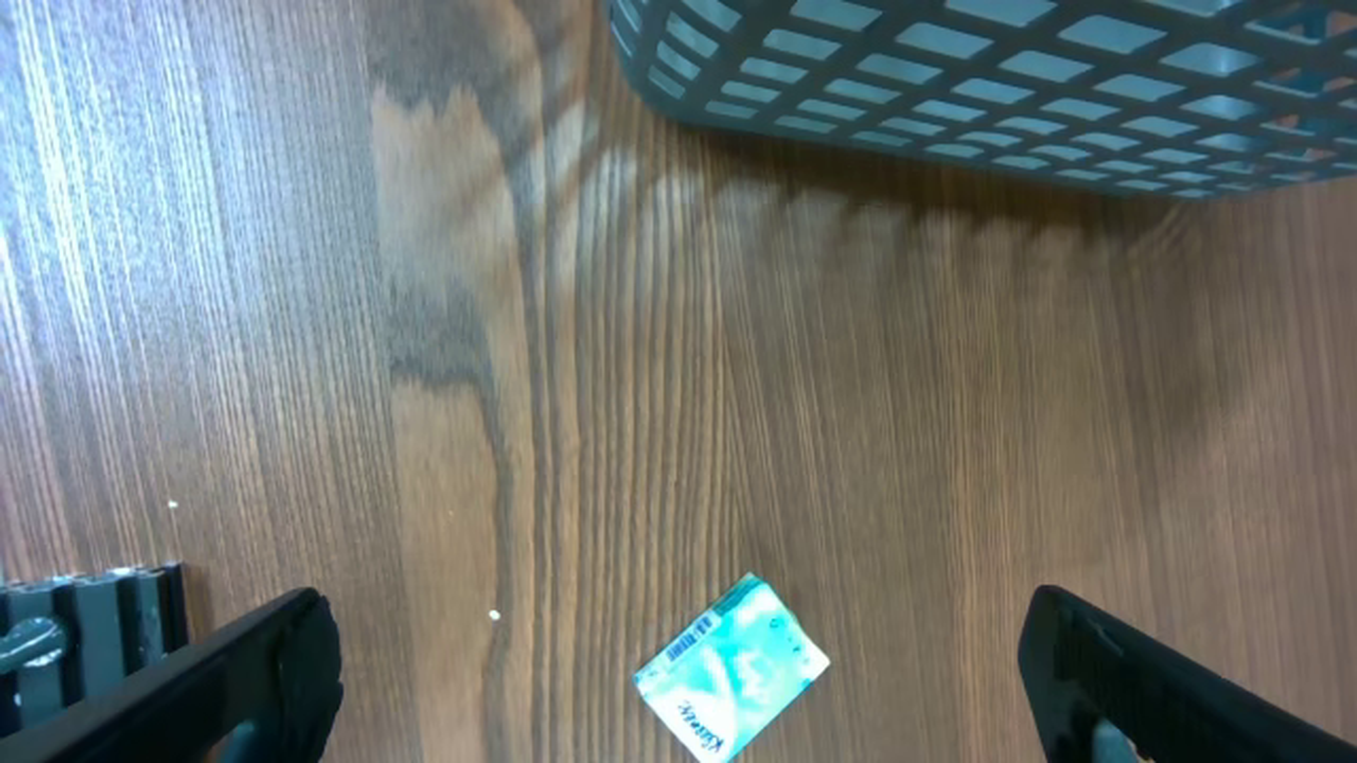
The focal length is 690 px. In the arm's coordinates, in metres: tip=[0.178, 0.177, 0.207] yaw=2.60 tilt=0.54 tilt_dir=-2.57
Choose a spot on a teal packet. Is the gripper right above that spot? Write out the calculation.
Teal packet: pixel (736, 666)
Spot straight below the gripper: (549, 467)
Gap right in the picture ≈ 0.081 m
Gap up in the picture ≈ -0.088 m
Picture right, in the arm's axes = (cos(yaw), sin(yaw)) = (cos(2.60), sin(2.60)) = (-0.857, 0.516)
Picture up, in the arm's axes = (-sin(yaw), cos(yaw)) = (-0.516, -0.857)
Move = gap right × picture right + gap up × picture up = 0.081 × (-0.857, 0.516) + (-0.088) × (-0.516, -0.857) = (-0.024, 0.117) m
Target = tip + move = (0.178, 0.177) + (-0.024, 0.117) = (0.154, 0.294) m
Distance to move = √((-0.024)² + 0.117²) = 0.119 m
Lined up (within 0.02 m)? 0.119 ≥ 0.02, so no
